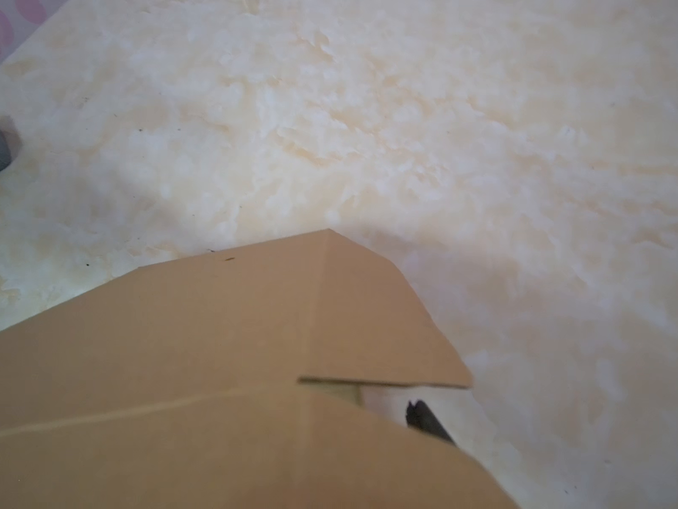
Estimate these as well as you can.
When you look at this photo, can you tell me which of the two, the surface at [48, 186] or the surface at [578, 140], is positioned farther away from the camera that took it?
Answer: It's the surface at [48, 186].
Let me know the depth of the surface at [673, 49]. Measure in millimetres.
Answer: 267 millimetres from the camera.
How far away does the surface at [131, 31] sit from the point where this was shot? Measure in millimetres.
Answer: Maybe 364 millimetres.
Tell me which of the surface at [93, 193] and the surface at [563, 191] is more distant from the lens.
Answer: It's the surface at [93, 193].
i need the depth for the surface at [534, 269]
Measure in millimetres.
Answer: 225 millimetres or so.
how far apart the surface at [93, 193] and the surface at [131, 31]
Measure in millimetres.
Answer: roughly 221 millimetres
